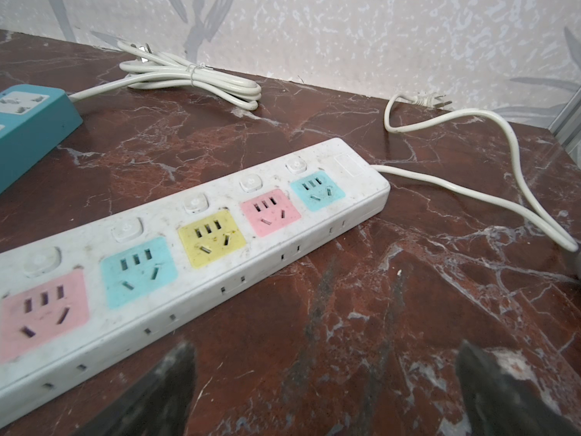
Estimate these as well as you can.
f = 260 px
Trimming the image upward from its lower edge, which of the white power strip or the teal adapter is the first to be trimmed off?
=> the white power strip
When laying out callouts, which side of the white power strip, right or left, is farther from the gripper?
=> left
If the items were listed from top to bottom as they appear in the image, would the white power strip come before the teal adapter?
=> no
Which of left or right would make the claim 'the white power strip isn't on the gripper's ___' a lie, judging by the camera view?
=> left
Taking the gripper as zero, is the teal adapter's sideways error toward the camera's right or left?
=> left
